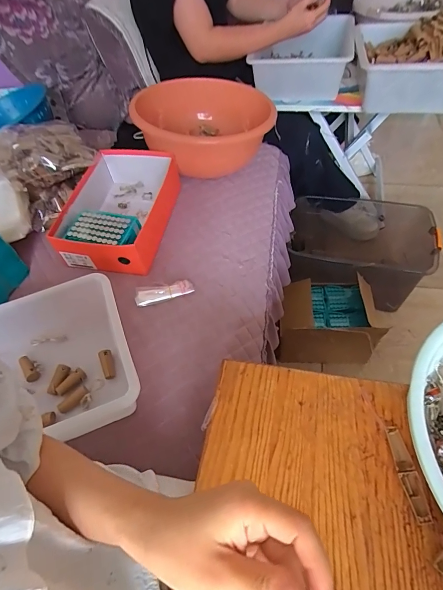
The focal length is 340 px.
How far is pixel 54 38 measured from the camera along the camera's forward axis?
0.973 metres

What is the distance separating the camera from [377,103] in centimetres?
88.0

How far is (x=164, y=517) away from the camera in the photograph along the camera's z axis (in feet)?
0.706

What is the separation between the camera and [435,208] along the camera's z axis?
4.425ft

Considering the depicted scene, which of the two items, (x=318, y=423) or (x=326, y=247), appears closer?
(x=318, y=423)

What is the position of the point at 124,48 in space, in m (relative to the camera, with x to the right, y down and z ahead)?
(-0.293, -0.746, 1.035)

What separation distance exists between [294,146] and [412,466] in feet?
2.833

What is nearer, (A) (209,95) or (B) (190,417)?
(B) (190,417)

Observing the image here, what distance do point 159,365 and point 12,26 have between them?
1.017m

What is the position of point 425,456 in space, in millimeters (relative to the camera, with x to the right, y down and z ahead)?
(198, 157, 333)

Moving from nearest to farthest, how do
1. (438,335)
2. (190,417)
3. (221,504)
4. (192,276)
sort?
(221,504) < (438,335) < (190,417) < (192,276)

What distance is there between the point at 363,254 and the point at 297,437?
1068mm

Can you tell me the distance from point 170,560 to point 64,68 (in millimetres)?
1251

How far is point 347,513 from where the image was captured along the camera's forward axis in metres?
0.383

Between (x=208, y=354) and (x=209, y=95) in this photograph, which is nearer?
(x=208, y=354)

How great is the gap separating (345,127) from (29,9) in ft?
3.491

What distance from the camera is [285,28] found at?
88.5cm

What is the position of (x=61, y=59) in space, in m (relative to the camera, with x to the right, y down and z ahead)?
(-0.469, -0.691, 1.003)

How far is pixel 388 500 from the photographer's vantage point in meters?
0.388

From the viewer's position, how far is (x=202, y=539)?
0.198m

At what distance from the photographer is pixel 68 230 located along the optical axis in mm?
706

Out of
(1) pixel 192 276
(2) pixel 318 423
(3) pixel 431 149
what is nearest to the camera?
(2) pixel 318 423

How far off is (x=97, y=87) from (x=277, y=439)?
113.6 centimetres
